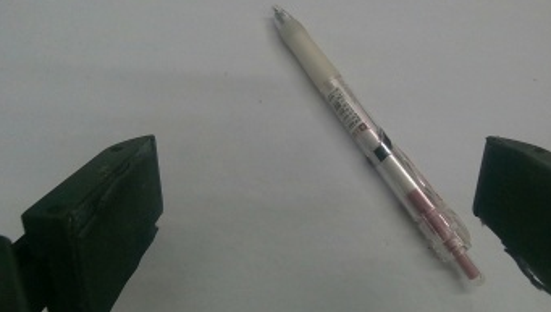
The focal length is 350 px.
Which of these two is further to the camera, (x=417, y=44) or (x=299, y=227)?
(x=417, y=44)

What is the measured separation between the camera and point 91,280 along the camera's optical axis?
0.210 feet

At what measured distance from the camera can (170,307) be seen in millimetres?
109

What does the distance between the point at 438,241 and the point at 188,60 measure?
13.0 centimetres

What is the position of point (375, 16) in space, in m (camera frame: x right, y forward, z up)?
(0.059, 0.204, 0.082)

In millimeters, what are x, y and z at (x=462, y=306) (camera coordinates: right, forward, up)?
(67, 125, -54)

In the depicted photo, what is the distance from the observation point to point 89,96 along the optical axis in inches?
5.60

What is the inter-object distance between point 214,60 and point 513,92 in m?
0.164

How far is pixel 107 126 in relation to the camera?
137 millimetres

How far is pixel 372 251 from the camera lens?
5.12 inches

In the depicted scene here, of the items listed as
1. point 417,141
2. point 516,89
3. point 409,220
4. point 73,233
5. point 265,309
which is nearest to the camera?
point 73,233

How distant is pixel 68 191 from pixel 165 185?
6.4 centimetres

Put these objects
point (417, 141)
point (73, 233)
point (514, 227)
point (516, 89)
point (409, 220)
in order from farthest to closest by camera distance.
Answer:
point (516, 89), point (417, 141), point (409, 220), point (514, 227), point (73, 233)

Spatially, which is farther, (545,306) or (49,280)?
(545,306)

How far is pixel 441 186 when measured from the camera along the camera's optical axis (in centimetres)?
15.0

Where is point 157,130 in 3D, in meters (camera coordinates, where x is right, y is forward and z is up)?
(-0.047, 0.140, 0.010)

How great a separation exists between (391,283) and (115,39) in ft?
0.509

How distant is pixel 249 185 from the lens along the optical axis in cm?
13.5

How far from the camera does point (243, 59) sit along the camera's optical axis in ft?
0.548

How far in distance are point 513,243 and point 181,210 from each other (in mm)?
100

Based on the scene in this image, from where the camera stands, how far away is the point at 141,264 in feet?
0.374

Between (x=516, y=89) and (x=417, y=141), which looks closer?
(x=417, y=141)

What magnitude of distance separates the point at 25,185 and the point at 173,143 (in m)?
0.051
